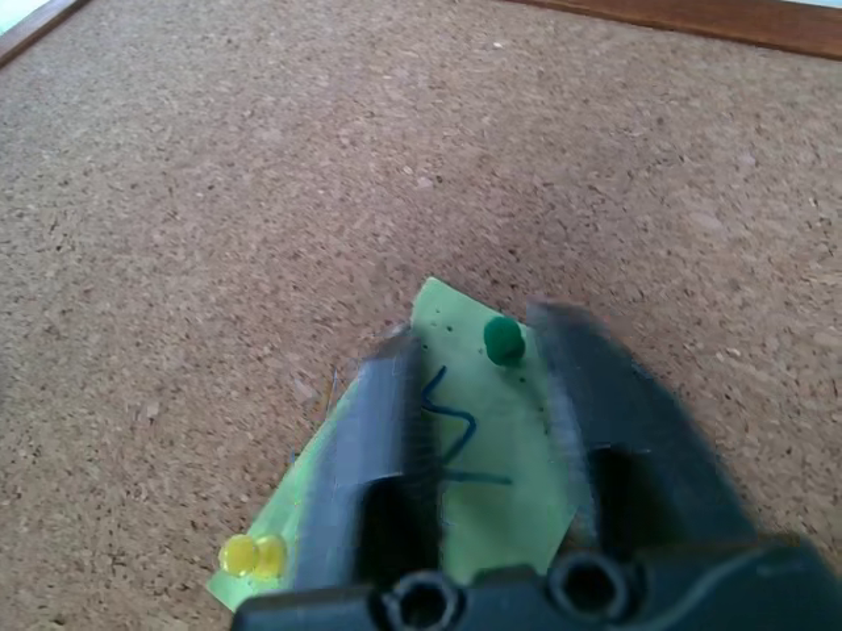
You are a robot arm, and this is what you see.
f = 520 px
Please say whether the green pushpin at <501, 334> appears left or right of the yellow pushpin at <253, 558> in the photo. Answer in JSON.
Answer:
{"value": "right"}
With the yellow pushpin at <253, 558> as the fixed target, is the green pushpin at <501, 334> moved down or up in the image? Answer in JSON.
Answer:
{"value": "down"}
